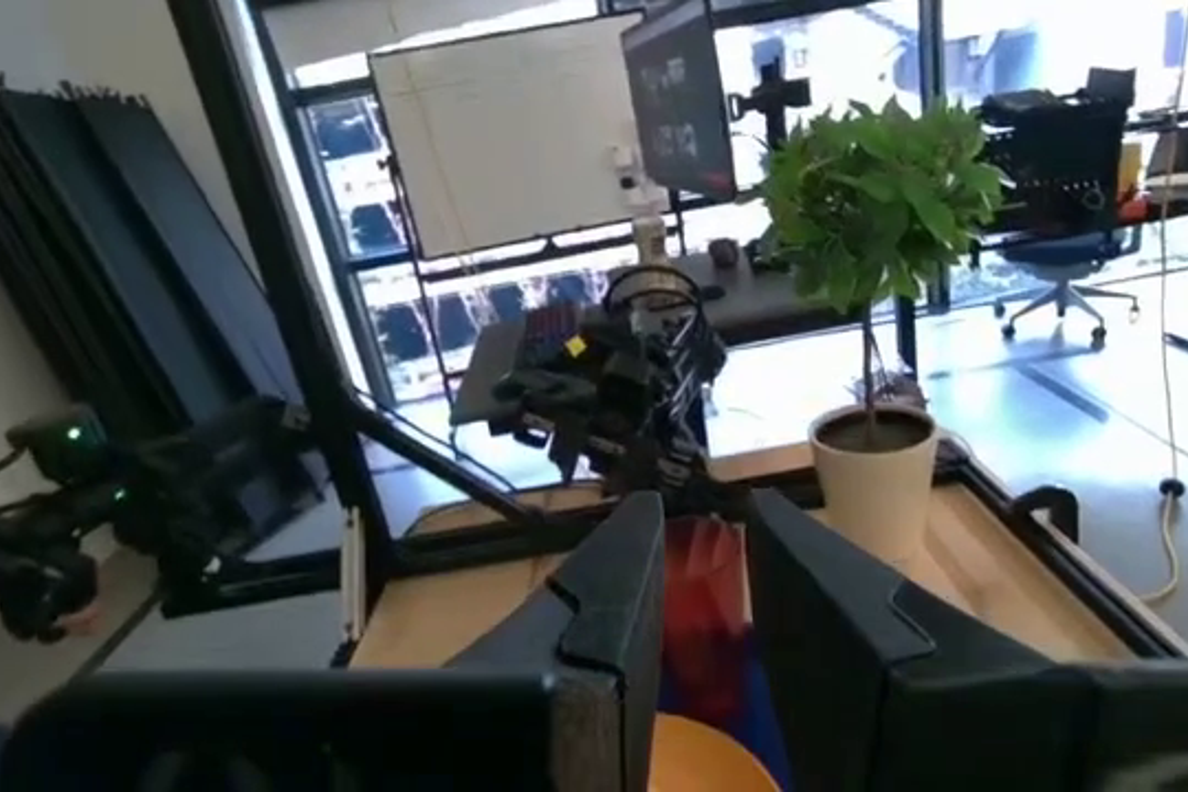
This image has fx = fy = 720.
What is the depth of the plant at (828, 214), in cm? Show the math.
Actual span: about 17.6 cm
Edge pixels: (765, 178), (936, 277)
Span in the image = sqrt((936 - 765)^2 + (277 - 178)^2) = 198 px
Depth = focal length * actual span / span in the image = 720 * 17.6 / 198 = 64.0 cm
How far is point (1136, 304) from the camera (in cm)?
352.9
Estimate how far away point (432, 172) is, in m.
3.32
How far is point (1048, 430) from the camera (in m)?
2.77
